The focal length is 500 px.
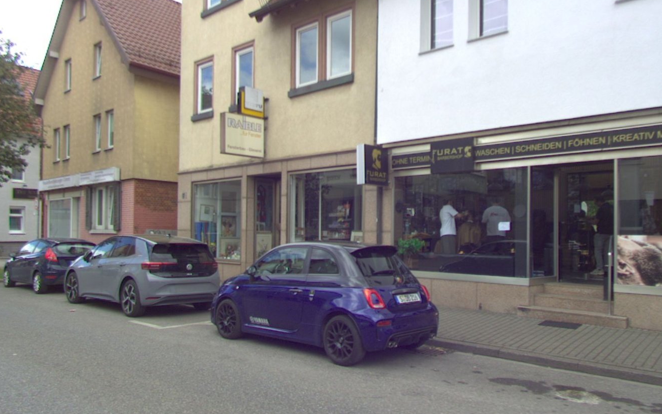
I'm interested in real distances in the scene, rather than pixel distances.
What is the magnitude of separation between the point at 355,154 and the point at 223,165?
5043mm

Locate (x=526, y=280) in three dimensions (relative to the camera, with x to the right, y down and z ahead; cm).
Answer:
(340, 125, 859)

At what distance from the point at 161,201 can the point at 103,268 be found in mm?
9436

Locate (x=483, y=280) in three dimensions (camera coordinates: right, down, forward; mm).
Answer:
(2813, 1330, 9176)

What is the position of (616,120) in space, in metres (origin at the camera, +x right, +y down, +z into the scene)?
(4.49, -1.32, 7.80)

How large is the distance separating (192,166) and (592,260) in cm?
1163

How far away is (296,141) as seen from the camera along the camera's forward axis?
12795mm

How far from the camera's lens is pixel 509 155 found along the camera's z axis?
8.83 meters

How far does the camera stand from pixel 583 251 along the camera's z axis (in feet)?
37.3

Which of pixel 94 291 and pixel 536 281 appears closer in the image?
pixel 536 281

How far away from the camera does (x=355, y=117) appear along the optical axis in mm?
11528

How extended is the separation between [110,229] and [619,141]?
1796cm

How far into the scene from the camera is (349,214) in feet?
43.7

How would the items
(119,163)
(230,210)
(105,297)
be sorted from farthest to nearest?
(119,163) → (230,210) → (105,297)

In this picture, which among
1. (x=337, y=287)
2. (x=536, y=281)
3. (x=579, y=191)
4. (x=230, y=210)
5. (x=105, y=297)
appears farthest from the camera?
(x=230, y=210)

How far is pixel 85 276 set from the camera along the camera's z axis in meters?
10.9

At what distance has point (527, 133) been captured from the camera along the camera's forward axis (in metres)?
8.75

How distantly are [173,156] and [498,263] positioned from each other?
14421mm

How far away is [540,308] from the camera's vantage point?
8431 millimetres

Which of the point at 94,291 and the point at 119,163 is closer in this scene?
the point at 94,291

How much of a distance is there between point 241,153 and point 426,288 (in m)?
7.55

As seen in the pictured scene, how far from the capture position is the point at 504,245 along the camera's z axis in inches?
445

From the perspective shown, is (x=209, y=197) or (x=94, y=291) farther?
(x=209, y=197)
